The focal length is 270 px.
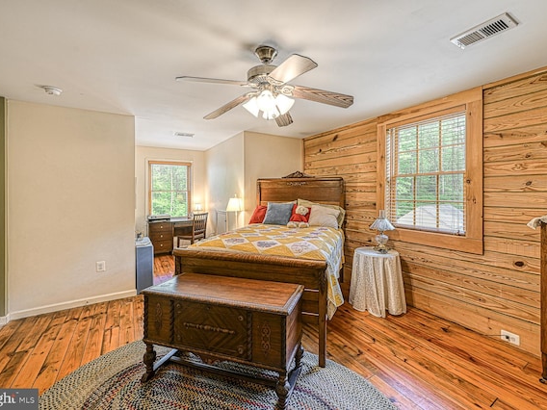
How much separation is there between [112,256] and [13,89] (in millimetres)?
2001

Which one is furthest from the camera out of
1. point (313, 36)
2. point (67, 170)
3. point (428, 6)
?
point (67, 170)

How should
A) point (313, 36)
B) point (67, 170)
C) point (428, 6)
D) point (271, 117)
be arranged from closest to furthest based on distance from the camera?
point (428, 6), point (313, 36), point (271, 117), point (67, 170)

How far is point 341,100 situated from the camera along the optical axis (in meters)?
2.01

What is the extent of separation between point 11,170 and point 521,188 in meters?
5.05

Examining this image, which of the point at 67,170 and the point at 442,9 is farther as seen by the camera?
the point at 67,170

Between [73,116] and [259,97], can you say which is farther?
[73,116]

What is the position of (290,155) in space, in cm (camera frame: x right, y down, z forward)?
(31, -90, 483)

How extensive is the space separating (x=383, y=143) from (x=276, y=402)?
9.94ft

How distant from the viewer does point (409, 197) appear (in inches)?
125

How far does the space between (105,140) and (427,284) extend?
4.23 meters

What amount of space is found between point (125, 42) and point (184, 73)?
0.51m

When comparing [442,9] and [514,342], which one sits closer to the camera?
[442,9]

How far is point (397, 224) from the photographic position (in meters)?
3.30

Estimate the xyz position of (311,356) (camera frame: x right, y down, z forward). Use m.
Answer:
(0.32, 1.26, 2.21)

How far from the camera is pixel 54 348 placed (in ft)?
7.82

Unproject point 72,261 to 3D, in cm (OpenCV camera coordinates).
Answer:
(-239, 67, 323)

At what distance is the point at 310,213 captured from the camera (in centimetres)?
383

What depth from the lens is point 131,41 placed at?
5.87 feet

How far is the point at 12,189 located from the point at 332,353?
370 centimetres

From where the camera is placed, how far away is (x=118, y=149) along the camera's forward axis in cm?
345

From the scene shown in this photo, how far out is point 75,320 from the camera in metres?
2.91

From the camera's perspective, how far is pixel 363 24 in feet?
5.19
